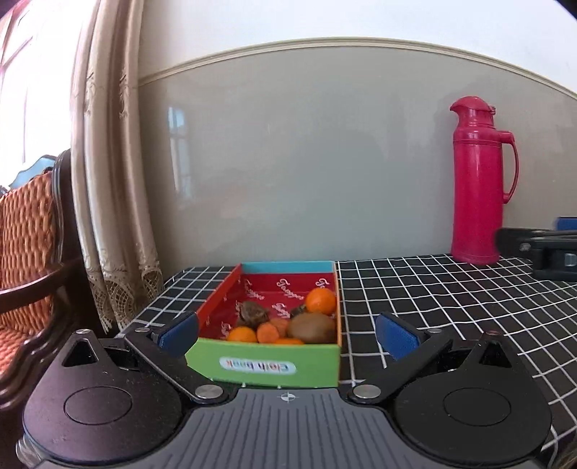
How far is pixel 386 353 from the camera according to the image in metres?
0.30

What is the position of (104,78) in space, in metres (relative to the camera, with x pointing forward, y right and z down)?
(0.463, -0.470, -0.437)

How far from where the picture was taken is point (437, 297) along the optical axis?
41.4cm

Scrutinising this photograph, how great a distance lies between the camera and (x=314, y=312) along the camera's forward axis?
1.065 feet

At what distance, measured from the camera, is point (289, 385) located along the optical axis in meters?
0.26

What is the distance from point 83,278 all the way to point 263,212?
1.795ft

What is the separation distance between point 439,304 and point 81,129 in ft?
2.84

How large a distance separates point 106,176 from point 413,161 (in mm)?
759

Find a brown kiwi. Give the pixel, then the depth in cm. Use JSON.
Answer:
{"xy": [311, 327], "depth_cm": 30.2}

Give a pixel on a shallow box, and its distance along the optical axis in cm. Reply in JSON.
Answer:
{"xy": [263, 366], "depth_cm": 25.2}

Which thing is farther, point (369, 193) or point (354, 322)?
point (369, 193)

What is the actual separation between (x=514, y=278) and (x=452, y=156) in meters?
0.34

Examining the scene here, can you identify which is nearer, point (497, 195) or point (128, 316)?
point (497, 195)

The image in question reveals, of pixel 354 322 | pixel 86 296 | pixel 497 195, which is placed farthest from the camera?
pixel 86 296

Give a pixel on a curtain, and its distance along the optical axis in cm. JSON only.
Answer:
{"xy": [108, 180], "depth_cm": 54.2}

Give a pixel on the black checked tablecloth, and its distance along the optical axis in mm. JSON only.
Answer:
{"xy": [432, 295], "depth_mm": 426}

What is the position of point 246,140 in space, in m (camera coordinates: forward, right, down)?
(0.623, -0.104, -0.268)

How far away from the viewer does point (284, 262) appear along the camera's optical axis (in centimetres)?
48.1

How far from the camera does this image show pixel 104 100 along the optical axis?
484mm

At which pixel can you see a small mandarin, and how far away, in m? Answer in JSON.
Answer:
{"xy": [242, 334], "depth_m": 0.305}

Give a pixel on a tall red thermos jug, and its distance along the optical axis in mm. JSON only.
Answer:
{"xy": [475, 180], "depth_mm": 487}

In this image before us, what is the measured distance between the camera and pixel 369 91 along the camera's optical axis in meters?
0.56

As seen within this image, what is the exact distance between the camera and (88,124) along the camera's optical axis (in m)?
0.47
